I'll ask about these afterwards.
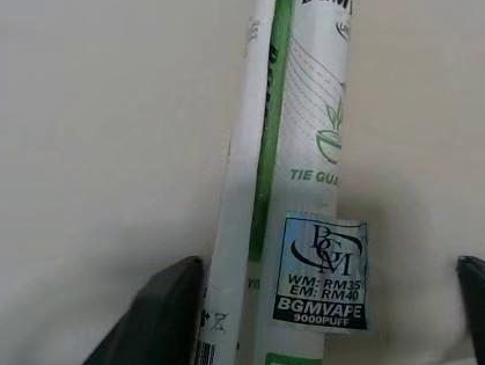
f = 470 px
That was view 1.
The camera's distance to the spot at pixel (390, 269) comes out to 106 millimetres.
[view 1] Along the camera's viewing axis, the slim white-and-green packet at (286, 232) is 94 millimetres out.
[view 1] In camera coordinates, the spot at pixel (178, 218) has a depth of 114 millimetres.
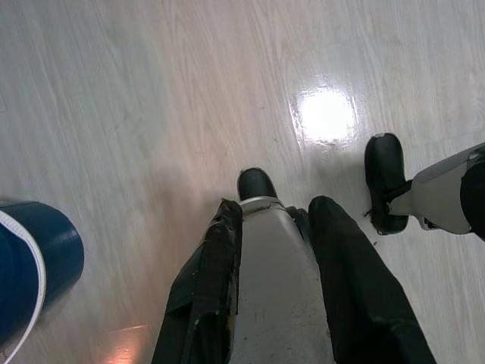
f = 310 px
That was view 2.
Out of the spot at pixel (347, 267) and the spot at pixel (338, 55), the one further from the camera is the spot at pixel (338, 55).
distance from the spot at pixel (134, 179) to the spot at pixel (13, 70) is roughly 314 millimetres
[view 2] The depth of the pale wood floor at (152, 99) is 604 millimetres.
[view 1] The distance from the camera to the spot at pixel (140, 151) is 121 millimetres.
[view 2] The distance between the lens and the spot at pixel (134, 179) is 626 millimetres.
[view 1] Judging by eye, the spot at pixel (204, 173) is 117 millimetres from the camera.
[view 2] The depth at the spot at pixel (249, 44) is 580 millimetres.
